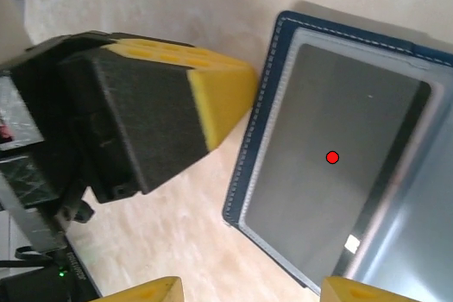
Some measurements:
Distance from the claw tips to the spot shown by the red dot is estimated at 6.1 cm.
